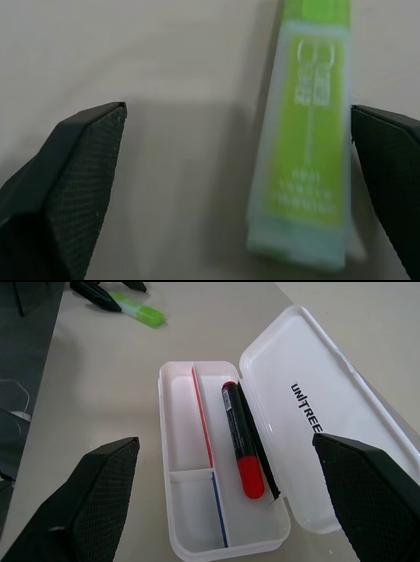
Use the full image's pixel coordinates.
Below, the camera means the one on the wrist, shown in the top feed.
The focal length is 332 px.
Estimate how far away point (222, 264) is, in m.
0.086
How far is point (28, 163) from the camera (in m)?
0.065
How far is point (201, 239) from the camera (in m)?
0.089
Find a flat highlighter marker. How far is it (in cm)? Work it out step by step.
Pixel: (308, 116)
Edges: (265, 112), (350, 120)
Apparent size = sqrt((350 - 265)^2 + (120 - 112)^2) = 85 px
Physical size ≈ 2.4 cm
Distance = focal length * physical size / apparent size = 332 * 2.4 / 85 = 9.4 cm
